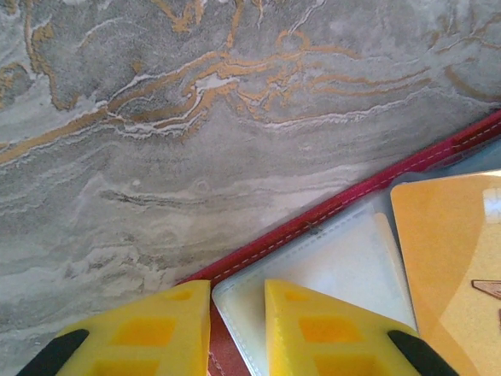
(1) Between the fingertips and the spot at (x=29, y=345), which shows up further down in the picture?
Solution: The spot at (x=29, y=345).
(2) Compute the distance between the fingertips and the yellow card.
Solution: 6.3 centimetres.
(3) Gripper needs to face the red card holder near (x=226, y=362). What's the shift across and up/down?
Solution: Left: 0.3 centimetres, down: 2.1 centimetres.
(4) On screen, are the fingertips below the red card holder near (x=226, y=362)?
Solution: No.
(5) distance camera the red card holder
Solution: 9.7 centimetres.
